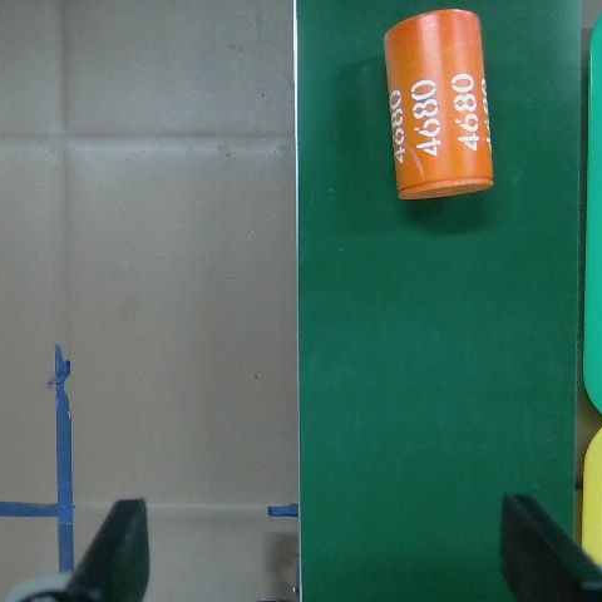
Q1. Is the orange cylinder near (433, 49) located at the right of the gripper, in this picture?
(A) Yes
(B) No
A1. A

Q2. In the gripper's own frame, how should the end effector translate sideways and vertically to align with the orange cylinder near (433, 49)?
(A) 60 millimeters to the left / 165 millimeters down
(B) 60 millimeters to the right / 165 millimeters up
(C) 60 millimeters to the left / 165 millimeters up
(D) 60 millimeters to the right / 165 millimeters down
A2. B

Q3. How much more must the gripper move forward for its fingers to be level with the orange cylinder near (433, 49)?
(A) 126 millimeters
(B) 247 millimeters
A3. A

